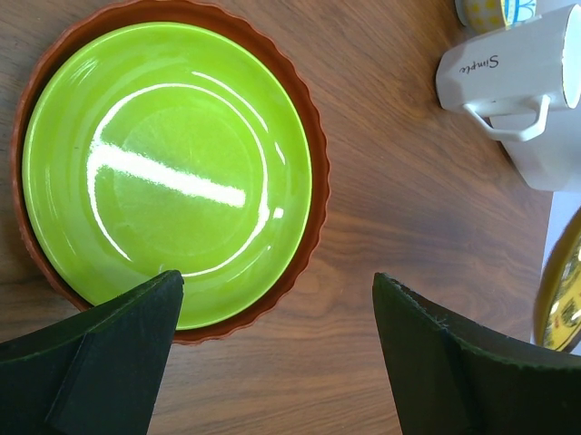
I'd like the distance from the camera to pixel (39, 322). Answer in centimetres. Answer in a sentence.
Pixel (39, 322) sits 15.2 centimetres from the camera.
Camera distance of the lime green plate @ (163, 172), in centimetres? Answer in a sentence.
The lime green plate @ (163, 172) is at a depth of 17.8 centimetres.
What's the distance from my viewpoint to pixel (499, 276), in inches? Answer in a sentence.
The range from the camera to pixel (499, 276) is 21.9 inches.
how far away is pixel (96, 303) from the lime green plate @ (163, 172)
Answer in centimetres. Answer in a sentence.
The distance from the lime green plate @ (163, 172) to pixel (96, 303) is 6.8 centimetres.
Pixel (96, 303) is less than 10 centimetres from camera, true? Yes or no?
no
